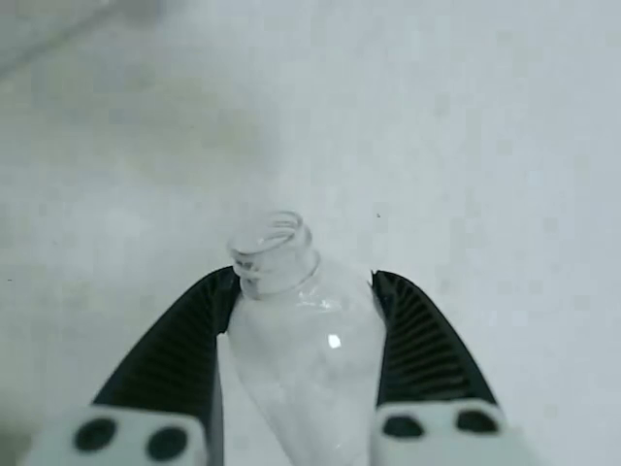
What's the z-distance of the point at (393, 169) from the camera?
~0.191 m
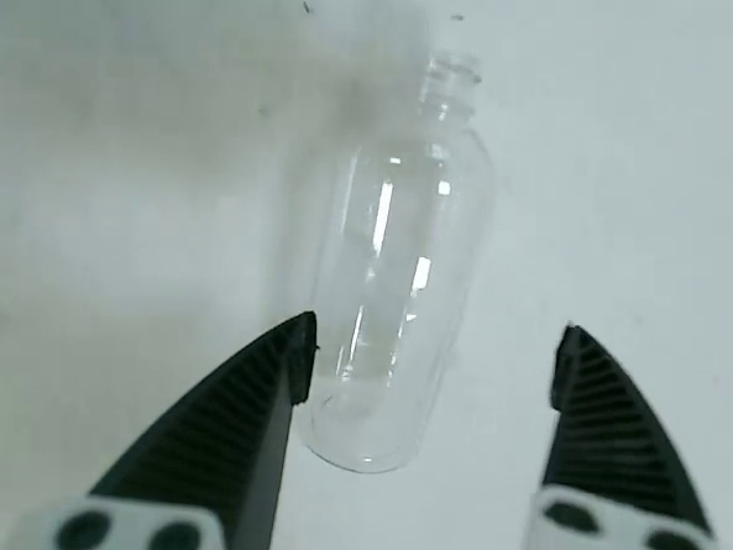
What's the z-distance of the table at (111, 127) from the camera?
~0.160 m
